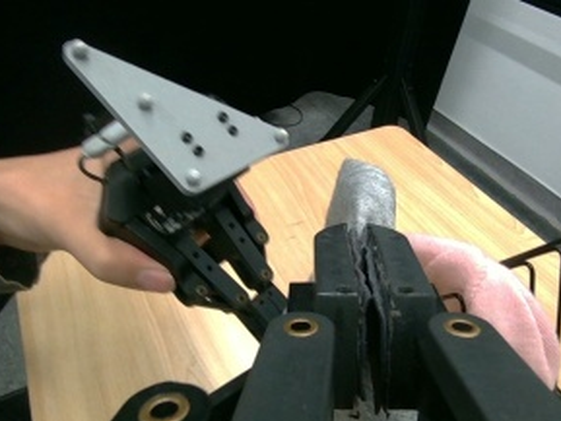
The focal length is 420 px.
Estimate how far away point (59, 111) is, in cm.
124.7
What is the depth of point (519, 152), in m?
1.58
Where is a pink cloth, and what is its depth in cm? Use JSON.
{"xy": [462, 272], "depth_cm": 25.1}
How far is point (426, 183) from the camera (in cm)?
63.2
